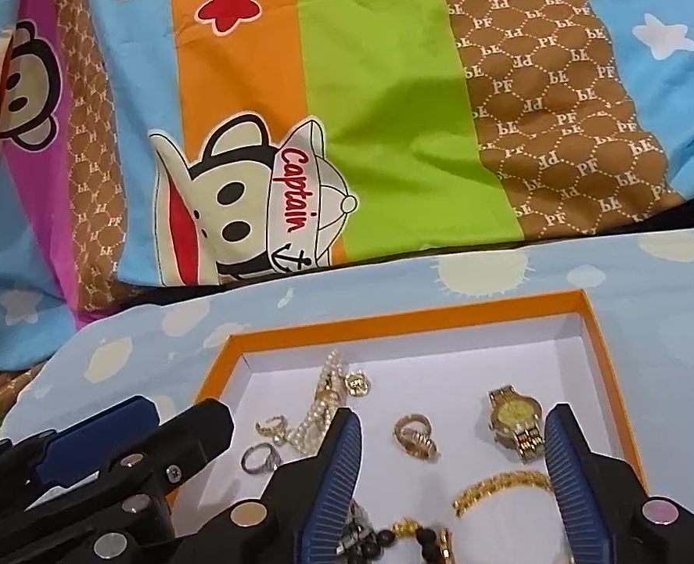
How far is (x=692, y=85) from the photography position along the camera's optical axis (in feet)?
1.080

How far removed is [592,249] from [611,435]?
16.8cm

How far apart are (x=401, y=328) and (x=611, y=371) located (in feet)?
0.380

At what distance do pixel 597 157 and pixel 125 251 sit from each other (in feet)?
1.557

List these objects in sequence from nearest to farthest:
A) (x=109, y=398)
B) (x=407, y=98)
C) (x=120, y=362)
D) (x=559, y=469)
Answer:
(x=559, y=469), (x=109, y=398), (x=120, y=362), (x=407, y=98)

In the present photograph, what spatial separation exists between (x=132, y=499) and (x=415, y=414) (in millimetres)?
163

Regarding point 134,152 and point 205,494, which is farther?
point 134,152

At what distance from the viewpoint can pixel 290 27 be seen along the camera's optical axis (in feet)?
1.434

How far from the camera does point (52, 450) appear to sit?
140 millimetres

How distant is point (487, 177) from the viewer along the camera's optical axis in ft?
1.329

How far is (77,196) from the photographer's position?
554 mm

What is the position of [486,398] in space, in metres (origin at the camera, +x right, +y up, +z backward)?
(0.067, -0.058, -0.226)

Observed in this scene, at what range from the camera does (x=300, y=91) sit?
437mm

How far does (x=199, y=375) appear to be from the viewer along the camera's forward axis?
31.7cm

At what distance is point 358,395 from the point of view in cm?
25.6

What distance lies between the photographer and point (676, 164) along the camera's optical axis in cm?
30.3

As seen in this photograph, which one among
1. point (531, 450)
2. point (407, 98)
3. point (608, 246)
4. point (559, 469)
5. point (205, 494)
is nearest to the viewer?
point (559, 469)

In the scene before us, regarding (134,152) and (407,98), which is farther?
(134,152)

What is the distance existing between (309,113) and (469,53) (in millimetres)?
156

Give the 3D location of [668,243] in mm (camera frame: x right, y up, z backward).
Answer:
(220, 29, -282)

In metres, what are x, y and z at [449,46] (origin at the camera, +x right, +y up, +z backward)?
(0.084, 0.215, -0.396)

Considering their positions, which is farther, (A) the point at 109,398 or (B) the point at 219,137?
(B) the point at 219,137

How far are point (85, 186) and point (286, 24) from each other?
0.324 m
